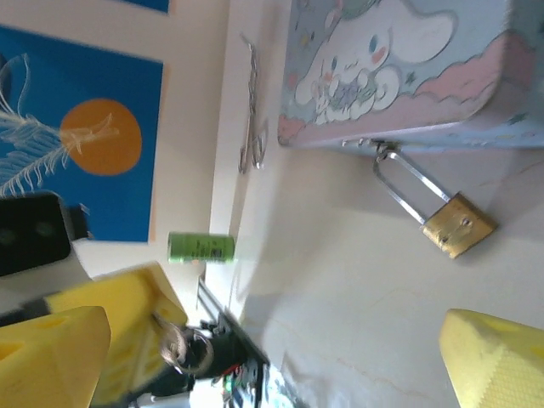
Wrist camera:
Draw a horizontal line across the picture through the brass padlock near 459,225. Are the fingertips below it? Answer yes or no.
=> yes
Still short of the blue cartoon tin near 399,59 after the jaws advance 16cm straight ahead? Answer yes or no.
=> no
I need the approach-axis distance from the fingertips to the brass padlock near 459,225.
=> 8cm
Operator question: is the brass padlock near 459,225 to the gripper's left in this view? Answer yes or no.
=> no
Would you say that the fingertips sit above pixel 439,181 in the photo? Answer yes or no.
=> no
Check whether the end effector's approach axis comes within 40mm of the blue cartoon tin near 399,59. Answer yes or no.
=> no
